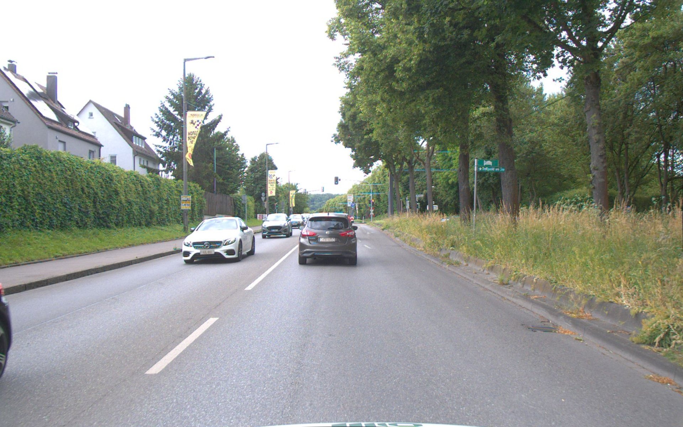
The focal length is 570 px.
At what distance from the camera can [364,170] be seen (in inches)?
2056

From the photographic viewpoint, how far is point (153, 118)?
188ft

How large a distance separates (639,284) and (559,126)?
1548 inches

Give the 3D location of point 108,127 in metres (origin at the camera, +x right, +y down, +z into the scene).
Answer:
(-27.38, -9.04, 65.83)

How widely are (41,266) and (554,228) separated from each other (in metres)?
14.3

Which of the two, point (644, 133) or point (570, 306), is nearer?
point (570, 306)

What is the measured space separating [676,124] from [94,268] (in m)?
32.5

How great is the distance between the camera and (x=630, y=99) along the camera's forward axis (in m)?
34.6

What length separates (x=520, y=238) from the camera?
12088 millimetres

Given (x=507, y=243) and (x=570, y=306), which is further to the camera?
(x=507, y=243)

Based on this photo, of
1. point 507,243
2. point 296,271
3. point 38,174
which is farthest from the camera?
point 38,174

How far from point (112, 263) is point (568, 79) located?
1427 cm

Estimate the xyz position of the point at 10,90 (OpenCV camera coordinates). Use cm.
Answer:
(-2678, -904, 4565)

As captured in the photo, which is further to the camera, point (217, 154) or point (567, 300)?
point (217, 154)

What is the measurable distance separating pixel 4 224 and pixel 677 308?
65.0 ft

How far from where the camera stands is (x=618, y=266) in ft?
28.5

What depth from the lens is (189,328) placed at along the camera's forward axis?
7.68 metres

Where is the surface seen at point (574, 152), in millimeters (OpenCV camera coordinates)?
(17834, -4291, 45066)

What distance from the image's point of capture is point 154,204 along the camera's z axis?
117ft

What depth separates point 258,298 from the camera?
34.4ft

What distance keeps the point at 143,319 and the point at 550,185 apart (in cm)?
5405

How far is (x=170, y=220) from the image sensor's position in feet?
127

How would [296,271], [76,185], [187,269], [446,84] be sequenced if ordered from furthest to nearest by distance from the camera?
[76,185] > [446,84] > [187,269] > [296,271]
